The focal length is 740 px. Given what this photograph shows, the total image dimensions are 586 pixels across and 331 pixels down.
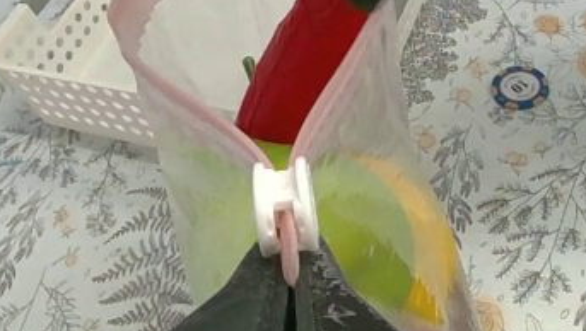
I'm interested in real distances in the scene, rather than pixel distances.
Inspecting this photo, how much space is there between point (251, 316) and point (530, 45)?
499mm

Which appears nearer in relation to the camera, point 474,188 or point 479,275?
point 479,275

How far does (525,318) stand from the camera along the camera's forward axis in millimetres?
427

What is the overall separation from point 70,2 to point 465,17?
36.1cm

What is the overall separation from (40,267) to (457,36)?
35.6cm

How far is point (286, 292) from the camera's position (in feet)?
0.362

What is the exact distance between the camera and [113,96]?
511mm

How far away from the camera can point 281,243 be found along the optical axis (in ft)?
0.389

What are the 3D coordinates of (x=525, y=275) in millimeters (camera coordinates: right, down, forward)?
(141, 67, 443)

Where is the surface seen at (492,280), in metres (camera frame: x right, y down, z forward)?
(0.121, 0.070, 0.445)

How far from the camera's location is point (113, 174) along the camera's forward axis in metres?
0.565

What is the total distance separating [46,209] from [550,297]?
36.5 centimetres

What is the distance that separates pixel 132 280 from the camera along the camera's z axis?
0.503 meters

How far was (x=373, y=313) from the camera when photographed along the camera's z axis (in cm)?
10.0

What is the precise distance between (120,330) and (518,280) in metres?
0.255

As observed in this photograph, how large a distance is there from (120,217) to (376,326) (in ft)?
1.522

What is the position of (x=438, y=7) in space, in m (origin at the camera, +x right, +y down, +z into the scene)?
(0.118, -0.128, 0.592)

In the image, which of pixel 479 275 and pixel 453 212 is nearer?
pixel 479 275

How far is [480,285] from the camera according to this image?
1.459 ft

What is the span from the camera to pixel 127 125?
54.7cm
